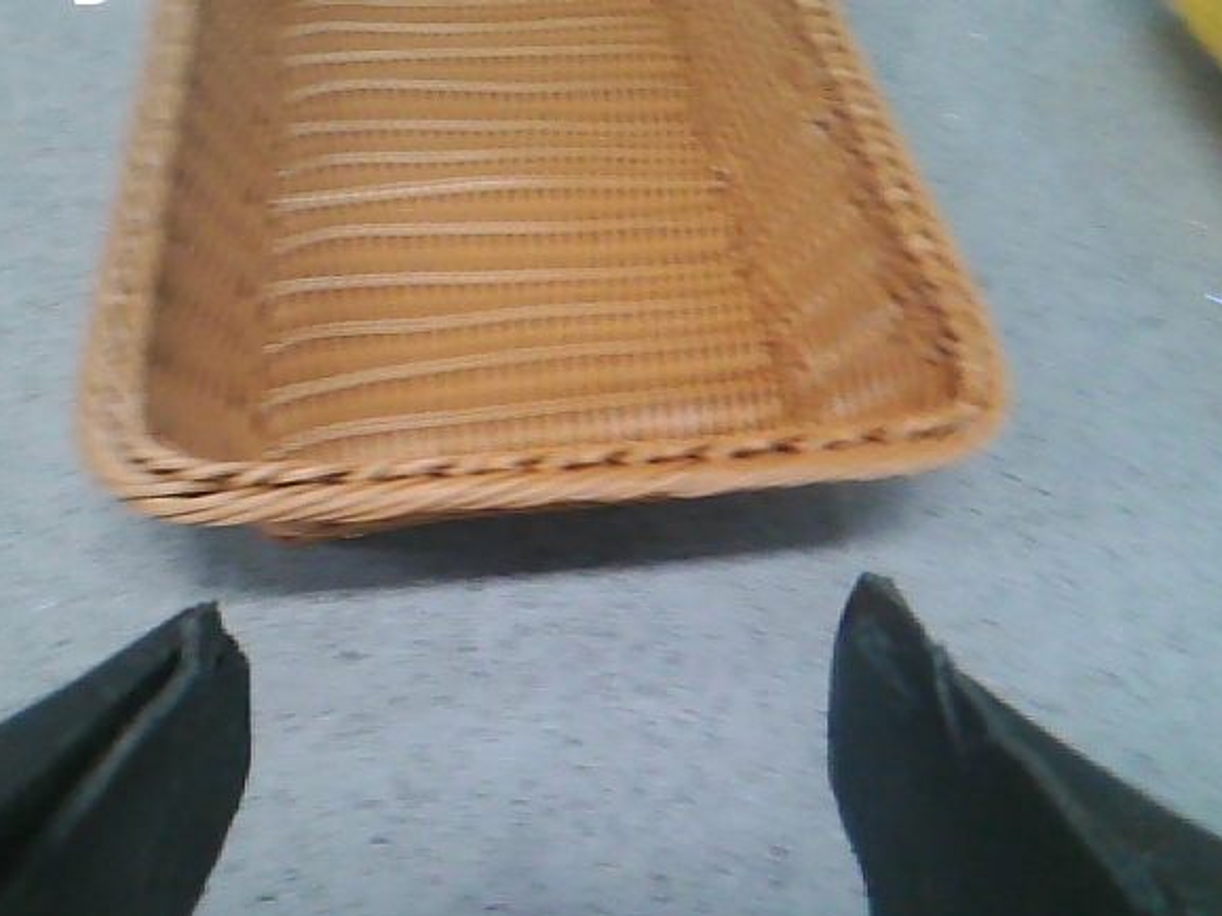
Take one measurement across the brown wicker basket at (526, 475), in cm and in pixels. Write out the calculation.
True size ≈ 24.1 cm
Edge pixels: (104, 269), (963, 269)
Apparent size = 963 − 104 = 859 px
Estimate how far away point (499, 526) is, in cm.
31.9
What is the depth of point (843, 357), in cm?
32.6
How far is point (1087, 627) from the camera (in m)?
0.315
